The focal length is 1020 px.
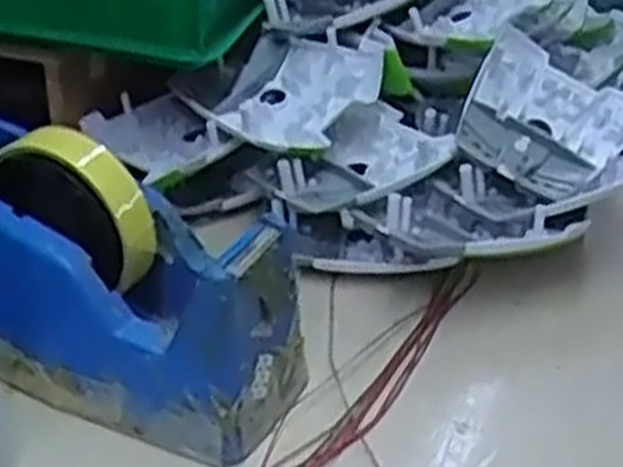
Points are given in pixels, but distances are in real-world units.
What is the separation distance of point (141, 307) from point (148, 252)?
69mm

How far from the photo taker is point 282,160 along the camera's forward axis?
1.766 feet

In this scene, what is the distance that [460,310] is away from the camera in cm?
53.2

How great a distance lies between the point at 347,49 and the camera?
58.8 centimetres

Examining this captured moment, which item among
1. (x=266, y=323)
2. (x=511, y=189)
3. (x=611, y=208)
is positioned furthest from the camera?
(x=611, y=208)

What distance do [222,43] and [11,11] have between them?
0.384 feet

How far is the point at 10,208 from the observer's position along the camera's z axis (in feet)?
1.448

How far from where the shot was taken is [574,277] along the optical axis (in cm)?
56.7

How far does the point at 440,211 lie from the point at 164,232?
0.159m

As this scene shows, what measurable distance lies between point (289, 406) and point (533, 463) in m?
0.112

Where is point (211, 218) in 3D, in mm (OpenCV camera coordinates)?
(-58, -9, 591)

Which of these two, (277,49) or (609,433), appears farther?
(277,49)

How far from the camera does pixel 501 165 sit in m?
0.529

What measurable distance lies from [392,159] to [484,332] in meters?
0.111

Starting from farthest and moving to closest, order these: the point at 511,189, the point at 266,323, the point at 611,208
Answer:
the point at 611,208 → the point at 511,189 → the point at 266,323

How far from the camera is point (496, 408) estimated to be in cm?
46.6

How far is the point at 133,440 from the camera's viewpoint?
44.6 centimetres

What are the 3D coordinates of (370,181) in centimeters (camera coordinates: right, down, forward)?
(3.2, -2.8, 55.3)

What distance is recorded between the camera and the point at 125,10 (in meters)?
0.543

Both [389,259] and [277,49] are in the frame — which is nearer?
[389,259]

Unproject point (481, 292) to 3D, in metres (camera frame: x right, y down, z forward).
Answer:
(0.091, 0.031, 0.543)

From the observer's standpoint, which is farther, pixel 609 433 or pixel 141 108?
pixel 141 108

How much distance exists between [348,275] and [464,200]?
0.240 ft
